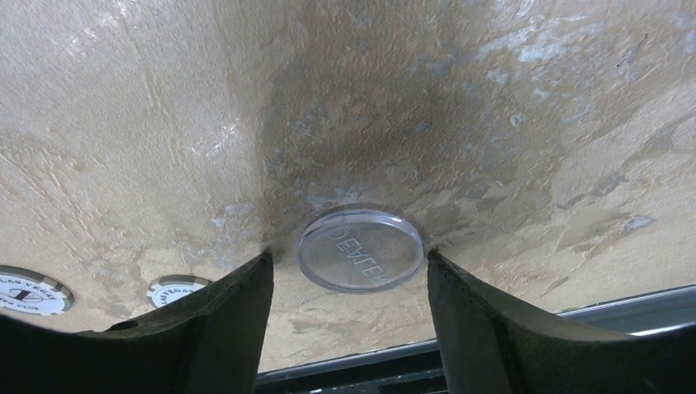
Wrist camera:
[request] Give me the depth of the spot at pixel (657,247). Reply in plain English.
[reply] Judging by eye, the spot at pixel (657,247) is 14.5 centimetres from the camera.
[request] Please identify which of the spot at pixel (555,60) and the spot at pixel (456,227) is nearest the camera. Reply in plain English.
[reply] Between the spot at pixel (555,60) and the spot at pixel (456,227), the one more in the foreground is the spot at pixel (555,60).
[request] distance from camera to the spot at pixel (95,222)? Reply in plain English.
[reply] The scene depth at the spot at pixel (95,222) is 13.3 centimetres.
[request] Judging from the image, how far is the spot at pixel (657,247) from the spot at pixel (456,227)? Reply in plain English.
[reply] Between the spot at pixel (657,247) and the spot at pixel (456,227), the distance is 8.7 centimetres.
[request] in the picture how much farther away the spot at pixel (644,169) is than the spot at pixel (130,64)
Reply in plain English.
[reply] Along the optical axis, the spot at pixel (644,169) is offset behind the spot at pixel (130,64) by 2.5 centimetres.
